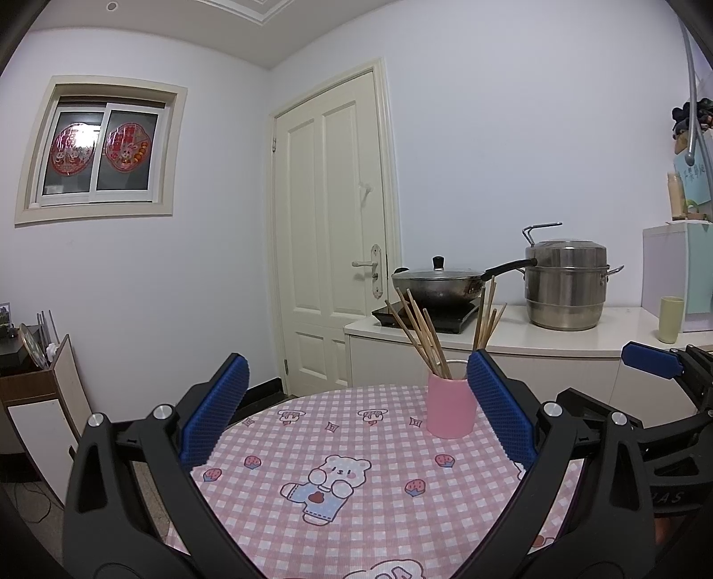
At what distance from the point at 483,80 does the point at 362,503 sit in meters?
1.39

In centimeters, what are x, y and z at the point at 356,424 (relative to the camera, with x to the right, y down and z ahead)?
(-0.4, 25.5, 42.4)

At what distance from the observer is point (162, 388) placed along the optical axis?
110.3 centimetres

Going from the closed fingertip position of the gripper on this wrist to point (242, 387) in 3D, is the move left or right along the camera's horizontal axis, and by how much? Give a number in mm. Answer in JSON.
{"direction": "left", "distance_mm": 45}

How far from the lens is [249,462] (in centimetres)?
30.9

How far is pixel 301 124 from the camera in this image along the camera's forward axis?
4.942 ft

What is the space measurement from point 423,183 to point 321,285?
30.51 inches

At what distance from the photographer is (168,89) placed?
105.0cm

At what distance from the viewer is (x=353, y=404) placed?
0.50m

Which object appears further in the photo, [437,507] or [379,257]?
[379,257]

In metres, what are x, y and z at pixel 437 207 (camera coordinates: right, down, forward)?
(0.331, -0.287, 1.106)

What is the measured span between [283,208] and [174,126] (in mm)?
888

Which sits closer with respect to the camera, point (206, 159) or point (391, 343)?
point (391, 343)

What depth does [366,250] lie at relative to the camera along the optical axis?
4.344 feet

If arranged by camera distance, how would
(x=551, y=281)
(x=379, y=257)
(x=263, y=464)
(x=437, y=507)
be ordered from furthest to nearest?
(x=379, y=257) > (x=551, y=281) > (x=263, y=464) > (x=437, y=507)

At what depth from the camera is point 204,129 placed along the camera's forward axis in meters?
1.31

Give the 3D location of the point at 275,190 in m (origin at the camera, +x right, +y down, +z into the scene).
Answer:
(-0.543, -0.558, 1.686)

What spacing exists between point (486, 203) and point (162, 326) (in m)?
1.62

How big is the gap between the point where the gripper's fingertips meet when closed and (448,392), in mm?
289

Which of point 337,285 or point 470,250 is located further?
point 337,285

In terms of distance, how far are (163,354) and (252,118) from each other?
1585mm

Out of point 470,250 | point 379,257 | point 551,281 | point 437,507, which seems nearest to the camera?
point 437,507

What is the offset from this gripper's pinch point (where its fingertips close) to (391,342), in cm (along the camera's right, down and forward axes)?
(8.9, 14.3, 59.5)

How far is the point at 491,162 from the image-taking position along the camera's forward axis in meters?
0.94

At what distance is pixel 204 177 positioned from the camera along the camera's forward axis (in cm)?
134.0

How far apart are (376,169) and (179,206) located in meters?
1.06

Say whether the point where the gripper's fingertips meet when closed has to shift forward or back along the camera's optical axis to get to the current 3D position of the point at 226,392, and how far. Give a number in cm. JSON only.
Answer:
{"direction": "back", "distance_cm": 4.8}
